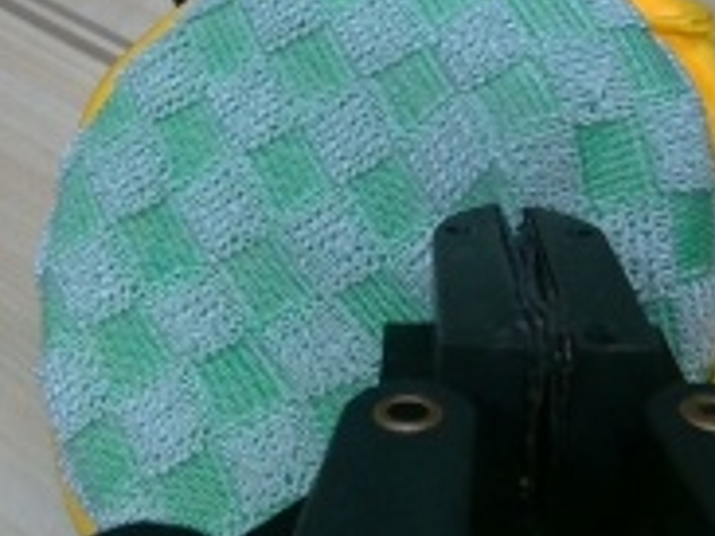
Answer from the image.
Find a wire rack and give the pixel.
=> not found
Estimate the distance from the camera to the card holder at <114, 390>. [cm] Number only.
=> no card holder visible
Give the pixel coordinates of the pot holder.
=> <294, 185>
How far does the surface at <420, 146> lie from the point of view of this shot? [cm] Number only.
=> 12.2
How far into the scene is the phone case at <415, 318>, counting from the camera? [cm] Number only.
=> not in frame
